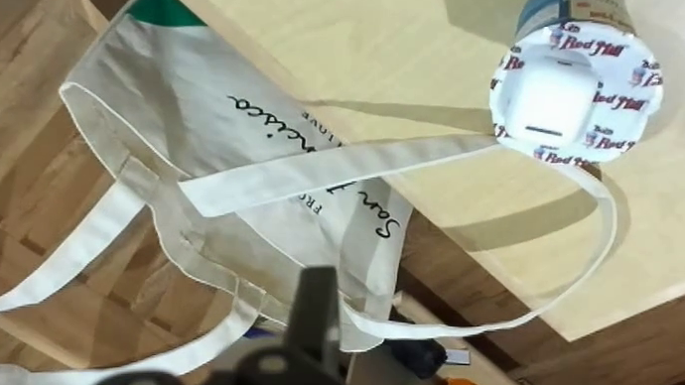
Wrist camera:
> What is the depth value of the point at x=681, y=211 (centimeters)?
Close to 55.1cm.
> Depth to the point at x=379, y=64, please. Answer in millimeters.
It's roughly 521mm from the lens.
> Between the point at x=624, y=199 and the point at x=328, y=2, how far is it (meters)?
Around 0.272m, point to point.
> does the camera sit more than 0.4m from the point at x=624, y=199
Yes
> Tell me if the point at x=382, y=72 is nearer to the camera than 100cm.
Yes
